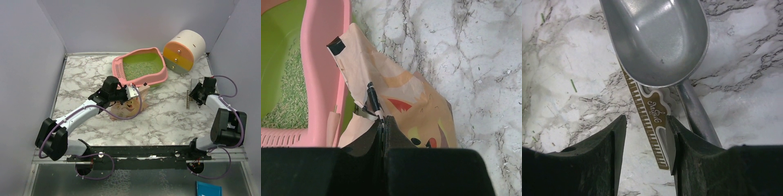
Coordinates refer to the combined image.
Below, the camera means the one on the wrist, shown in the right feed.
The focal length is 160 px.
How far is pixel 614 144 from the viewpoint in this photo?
0.311 ft

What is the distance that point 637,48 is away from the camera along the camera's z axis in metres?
0.171

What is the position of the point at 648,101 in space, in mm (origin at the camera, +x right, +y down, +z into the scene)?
(-5, 3, 176)

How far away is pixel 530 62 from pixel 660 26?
0.195 metres

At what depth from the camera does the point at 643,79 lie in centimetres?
14.5

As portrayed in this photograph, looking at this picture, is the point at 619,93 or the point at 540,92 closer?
the point at 619,93

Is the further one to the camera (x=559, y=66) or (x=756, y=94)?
(x=559, y=66)

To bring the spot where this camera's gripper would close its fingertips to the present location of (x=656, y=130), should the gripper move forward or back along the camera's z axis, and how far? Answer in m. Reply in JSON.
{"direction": "forward", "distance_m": 0.034}

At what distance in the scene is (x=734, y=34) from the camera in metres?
0.149

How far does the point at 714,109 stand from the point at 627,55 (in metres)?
0.105

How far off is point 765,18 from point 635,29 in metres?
0.123

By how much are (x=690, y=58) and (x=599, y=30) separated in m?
0.113

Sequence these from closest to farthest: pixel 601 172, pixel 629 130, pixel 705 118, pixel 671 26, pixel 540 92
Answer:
pixel 601 172 < pixel 705 118 < pixel 671 26 < pixel 629 130 < pixel 540 92

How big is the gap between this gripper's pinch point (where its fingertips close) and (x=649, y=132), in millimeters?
47

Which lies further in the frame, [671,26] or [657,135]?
[657,135]

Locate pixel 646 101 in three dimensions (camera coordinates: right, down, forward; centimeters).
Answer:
(-0.8, 0.3, 17.8)

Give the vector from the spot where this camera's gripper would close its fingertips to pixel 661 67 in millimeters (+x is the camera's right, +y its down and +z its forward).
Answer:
(16, -51, 22)

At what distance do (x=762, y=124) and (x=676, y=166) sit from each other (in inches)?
4.51

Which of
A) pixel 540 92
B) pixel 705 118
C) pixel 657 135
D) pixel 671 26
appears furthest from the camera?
pixel 540 92

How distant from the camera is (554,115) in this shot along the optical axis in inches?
9.35

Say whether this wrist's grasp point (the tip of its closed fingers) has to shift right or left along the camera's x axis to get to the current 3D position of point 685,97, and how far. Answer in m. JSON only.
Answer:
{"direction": "right", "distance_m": 0.036}

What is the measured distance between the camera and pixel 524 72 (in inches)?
9.29

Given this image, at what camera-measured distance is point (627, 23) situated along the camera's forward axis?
170 millimetres

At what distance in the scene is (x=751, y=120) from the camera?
0.529 feet

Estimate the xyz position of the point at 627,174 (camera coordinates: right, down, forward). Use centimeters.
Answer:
(-3.5, 10.5, 22.2)

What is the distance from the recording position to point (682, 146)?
0.080 meters

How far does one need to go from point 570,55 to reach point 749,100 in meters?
0.216
